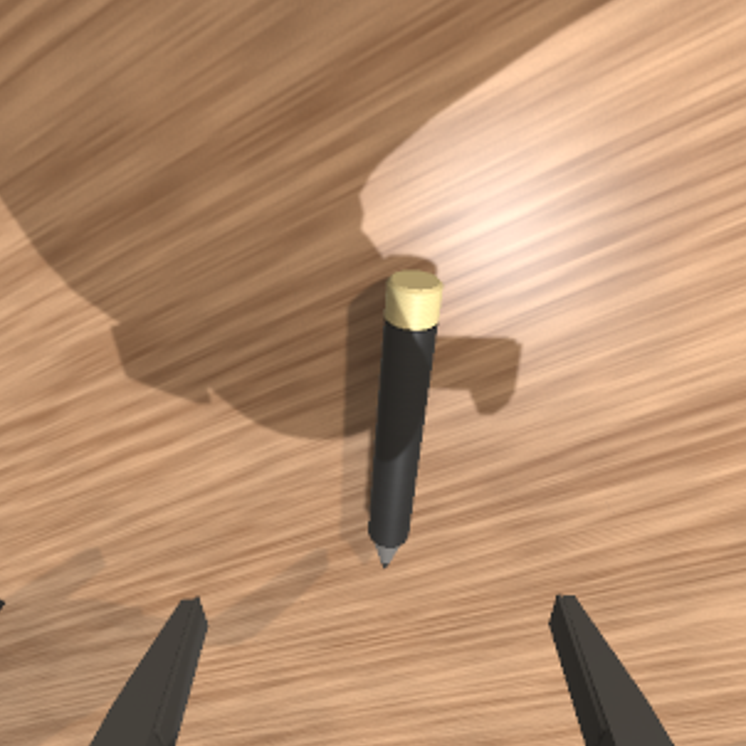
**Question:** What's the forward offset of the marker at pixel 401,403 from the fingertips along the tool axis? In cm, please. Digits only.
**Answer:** 5.0

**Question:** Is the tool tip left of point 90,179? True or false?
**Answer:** False

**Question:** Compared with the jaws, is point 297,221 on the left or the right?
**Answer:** left

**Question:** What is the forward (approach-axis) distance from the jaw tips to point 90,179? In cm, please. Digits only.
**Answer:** 7.2

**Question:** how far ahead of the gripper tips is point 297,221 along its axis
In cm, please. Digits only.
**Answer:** 6.8

